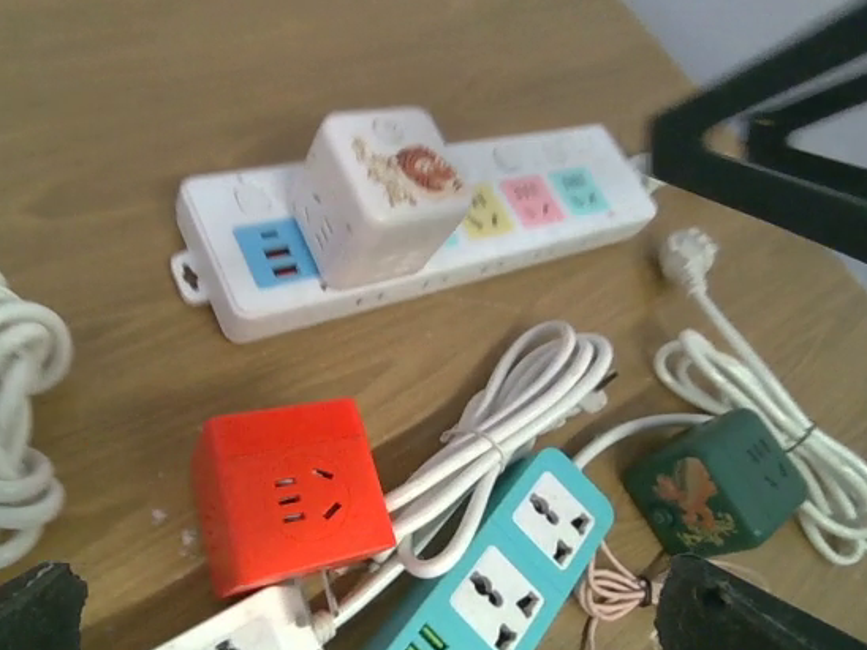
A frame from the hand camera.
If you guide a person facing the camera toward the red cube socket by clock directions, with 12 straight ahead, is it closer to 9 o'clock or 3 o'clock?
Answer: 3 o'clock
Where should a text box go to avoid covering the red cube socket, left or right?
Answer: right
